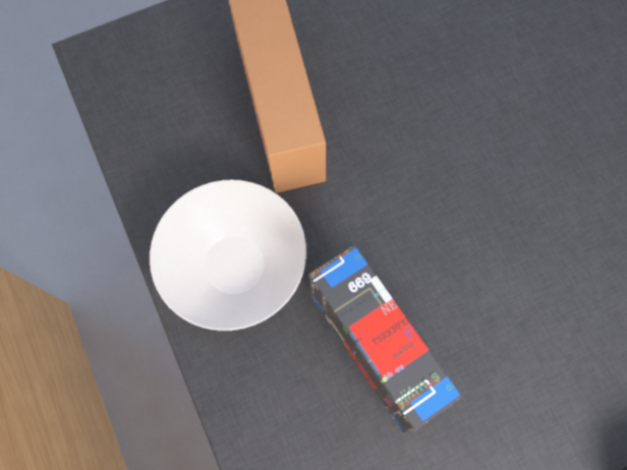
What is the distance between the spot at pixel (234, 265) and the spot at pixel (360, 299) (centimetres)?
16.5
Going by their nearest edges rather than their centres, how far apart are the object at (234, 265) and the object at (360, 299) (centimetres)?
1.0
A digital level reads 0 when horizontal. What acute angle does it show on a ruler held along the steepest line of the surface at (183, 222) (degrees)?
47
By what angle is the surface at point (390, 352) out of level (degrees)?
0
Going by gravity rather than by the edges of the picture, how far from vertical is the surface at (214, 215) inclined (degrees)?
46
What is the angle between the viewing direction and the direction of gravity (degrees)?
17
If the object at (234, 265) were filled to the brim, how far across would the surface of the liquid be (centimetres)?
15.0
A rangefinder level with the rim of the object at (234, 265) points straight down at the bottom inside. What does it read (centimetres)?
4.6
